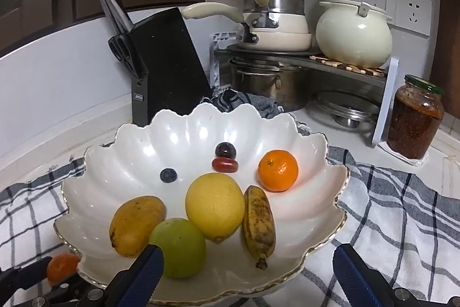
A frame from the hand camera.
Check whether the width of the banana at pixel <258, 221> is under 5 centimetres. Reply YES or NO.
YES
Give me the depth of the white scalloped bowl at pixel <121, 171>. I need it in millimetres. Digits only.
259
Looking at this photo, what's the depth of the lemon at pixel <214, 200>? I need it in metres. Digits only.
0.189
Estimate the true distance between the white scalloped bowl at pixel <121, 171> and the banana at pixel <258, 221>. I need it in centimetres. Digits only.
18.6
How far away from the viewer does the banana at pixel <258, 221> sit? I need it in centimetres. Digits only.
19.6
